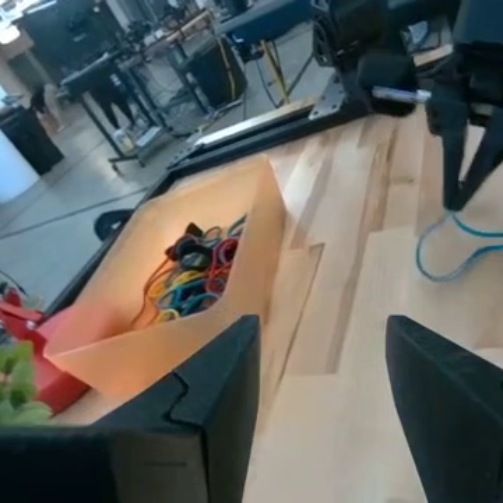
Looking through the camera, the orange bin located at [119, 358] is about 36.2 cm away.
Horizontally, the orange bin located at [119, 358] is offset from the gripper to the left.
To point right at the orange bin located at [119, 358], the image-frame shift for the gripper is down.
